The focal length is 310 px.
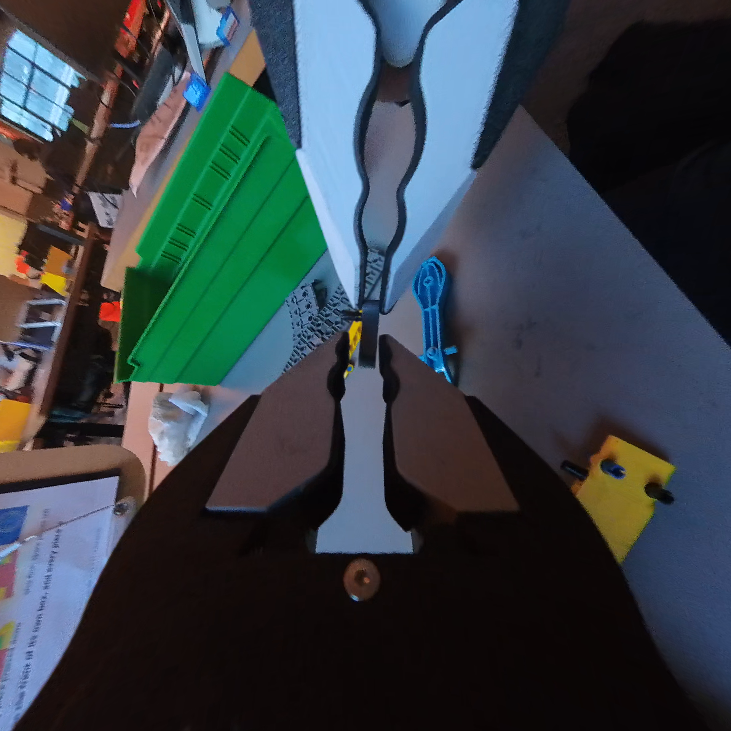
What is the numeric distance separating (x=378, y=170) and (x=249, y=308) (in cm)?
18.4

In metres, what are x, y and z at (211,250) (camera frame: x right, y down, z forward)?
(-0.128, -0.096, 0.255)

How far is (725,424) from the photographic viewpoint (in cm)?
11.6

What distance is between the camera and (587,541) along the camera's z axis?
2.31 inches

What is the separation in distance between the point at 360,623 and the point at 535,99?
139.3 centimetres

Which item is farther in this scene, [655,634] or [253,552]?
[655,634]

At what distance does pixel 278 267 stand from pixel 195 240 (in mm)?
215

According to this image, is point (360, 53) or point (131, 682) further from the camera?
point (360, 53)

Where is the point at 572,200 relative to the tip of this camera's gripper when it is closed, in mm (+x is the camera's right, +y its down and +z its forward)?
(116, -77, 19)

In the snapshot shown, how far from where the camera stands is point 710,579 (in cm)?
11.0

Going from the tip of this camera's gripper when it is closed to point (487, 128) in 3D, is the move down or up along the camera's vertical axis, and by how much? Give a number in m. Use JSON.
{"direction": "up", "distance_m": 0.063}

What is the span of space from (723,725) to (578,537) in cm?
12.3

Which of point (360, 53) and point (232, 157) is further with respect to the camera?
point (232, 157)

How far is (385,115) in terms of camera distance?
0.30 meters

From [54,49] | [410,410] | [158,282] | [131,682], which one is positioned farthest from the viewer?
[54,49]

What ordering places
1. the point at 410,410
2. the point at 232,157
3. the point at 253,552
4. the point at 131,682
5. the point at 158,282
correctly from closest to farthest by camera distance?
the point at 131,682
the point at 253,552
the point at 410,410
the point at 232,157
the point at 158,282

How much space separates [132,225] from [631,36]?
2.844ft

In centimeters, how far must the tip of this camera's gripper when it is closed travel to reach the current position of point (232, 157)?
36.6

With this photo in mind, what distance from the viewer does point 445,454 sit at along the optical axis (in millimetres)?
76

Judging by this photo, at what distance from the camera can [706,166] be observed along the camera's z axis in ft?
0.73

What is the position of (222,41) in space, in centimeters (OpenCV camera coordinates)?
(-19.9, -45.1, 42.6)

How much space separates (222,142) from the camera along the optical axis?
363 millimetres

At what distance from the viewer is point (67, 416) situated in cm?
206.5

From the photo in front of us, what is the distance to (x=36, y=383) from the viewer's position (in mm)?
1657

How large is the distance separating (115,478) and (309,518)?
0.36m

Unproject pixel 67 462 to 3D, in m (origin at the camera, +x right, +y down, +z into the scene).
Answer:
(-0.309, 0.101, 0.319)

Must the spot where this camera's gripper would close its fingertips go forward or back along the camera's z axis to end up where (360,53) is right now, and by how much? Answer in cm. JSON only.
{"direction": "back", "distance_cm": 5.8}
